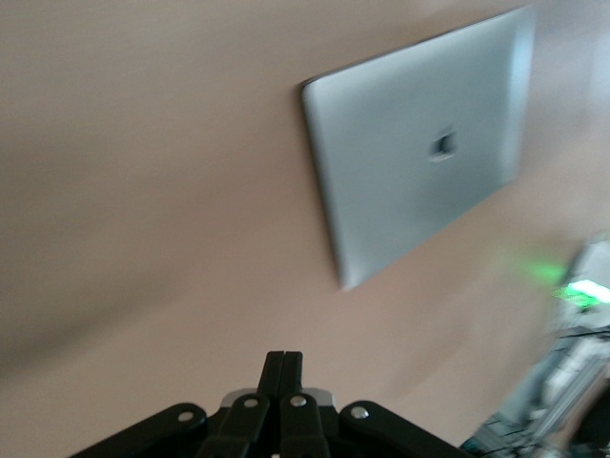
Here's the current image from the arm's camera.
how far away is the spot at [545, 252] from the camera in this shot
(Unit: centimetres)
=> It's 71.9 centimetres away.
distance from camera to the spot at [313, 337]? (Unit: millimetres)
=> 392 millimetres.
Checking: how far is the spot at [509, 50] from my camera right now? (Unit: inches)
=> Somewhere near 17.1 inches.
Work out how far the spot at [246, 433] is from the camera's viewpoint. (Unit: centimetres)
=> About 9.9 centimetres.
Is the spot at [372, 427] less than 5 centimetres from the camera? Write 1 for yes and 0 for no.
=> 0
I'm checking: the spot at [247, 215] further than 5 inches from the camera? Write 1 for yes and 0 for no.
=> 1
